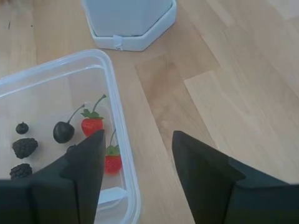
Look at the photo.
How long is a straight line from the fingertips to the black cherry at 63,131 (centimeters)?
about 13.4 centimeters
